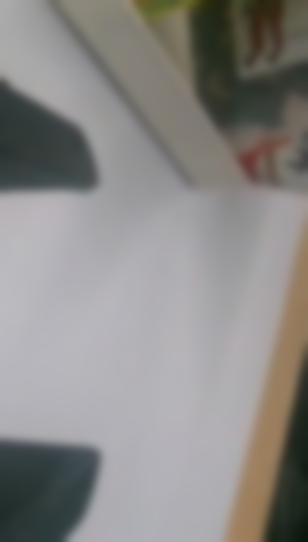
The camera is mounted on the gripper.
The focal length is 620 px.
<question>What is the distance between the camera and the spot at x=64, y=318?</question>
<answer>Somewhere near 34.9 cm.</answer>
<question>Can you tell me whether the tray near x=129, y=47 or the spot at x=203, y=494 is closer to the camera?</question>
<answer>The tray near x=129, y=47 is closest.</answer>
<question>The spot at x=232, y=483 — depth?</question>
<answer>Approximately 47.9 cm.</answer>
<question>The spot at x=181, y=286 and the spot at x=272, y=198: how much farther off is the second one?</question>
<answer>It's 13.3 cm farther away.</answer>
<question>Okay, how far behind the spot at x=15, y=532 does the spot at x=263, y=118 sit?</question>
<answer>Estimated 31.2 cm.</answer>
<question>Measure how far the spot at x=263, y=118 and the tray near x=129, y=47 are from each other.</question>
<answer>Close to 9.2 cm.</answer>
